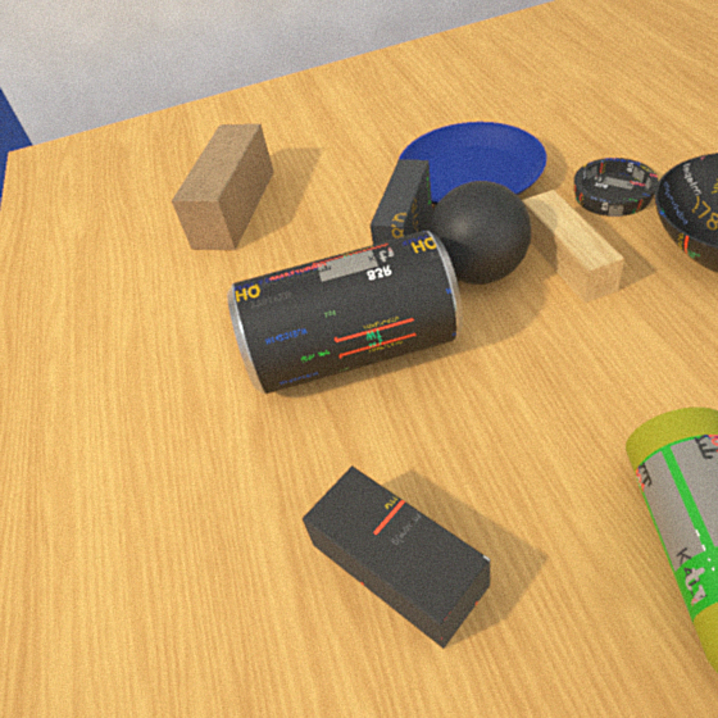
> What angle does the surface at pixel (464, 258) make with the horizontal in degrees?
81°
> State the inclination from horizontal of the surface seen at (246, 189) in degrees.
90°
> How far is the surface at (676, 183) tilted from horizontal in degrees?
63°
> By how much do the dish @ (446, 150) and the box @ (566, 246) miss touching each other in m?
0.02 metres
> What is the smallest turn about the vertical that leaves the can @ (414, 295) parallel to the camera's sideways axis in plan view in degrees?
14°
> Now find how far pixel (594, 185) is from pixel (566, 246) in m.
0.10 metres
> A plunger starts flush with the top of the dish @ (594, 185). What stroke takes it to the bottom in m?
0.01 metres
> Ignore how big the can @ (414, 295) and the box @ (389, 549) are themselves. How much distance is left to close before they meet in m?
0.07 metres
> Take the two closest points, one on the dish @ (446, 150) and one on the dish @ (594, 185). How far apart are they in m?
0.02 metres
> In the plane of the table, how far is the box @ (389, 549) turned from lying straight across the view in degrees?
41°
